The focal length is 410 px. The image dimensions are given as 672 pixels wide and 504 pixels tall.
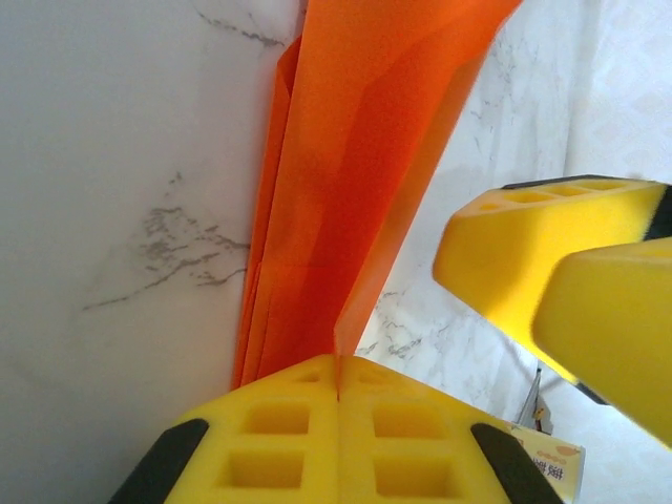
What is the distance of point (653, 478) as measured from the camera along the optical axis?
55.0 centimetres

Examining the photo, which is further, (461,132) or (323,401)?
(461,132)

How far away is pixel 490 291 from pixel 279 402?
5.5 cm

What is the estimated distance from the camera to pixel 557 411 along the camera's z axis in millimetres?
613

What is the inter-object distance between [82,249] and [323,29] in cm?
6.2

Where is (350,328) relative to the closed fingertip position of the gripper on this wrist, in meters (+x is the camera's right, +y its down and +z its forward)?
(0.003, -0.009, 0.014)

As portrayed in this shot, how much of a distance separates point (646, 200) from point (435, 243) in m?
0.071

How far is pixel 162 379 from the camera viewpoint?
65 millimetres

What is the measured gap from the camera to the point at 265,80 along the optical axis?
0.245 ft

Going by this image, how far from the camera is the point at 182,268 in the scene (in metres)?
0.065

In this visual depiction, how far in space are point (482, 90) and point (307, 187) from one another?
5.37 inches

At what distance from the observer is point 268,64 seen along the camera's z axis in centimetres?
7.5

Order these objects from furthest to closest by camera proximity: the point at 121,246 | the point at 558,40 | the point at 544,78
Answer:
the point at 558,40 > the point at 544,78 > the point at 121,246

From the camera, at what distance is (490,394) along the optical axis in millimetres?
305

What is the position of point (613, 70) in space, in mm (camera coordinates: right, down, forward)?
(349, -224, 508)

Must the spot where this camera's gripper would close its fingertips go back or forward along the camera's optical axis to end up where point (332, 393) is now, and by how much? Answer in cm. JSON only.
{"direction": "back", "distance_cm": 2.3}

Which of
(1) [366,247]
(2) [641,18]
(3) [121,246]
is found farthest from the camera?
(2) [641,18]

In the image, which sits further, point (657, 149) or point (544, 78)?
point (657, 149)

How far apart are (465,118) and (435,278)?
10.3 cm

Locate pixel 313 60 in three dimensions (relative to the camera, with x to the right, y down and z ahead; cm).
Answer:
(-0.4, -3.8, 8.2)

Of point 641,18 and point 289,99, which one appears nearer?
point 289,99

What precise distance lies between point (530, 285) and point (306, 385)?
5.9 cm

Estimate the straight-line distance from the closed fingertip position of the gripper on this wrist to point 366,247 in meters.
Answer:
0.033

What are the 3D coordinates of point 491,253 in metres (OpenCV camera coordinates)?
(0.036, 0.001, 0.093)

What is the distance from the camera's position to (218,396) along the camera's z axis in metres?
0.076

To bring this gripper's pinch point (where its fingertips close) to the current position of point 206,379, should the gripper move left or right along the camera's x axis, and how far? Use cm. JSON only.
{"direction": "left", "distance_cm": 2.4}

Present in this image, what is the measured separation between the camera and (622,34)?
499 millimetres
